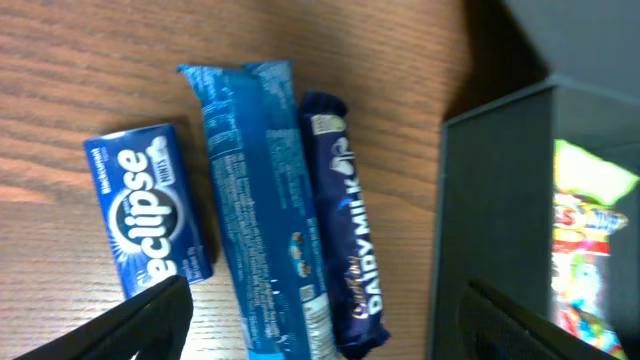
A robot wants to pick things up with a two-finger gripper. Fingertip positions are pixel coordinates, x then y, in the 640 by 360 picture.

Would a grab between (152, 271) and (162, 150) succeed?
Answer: No

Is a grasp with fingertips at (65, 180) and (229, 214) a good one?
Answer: Yes

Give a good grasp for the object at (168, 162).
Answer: [[90, 227], [218, 194]]

